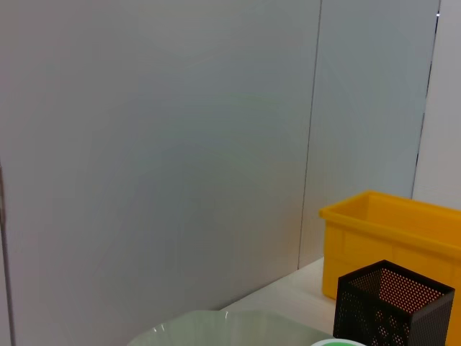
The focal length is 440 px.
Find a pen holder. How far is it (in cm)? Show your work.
Location: (392, 307)
Edge pixels: (337, 298), (450, 311)
Apparent span = √((450 − 337)² + (311 − 298)²) = 114 px
Real span ≈ 9.6 cm
Depth = focal length × real span / apparent span = 440 × 9.6 / 114 = 37.1 cm
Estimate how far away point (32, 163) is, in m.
0.348
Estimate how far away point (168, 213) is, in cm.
45.8
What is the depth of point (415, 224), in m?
0.604
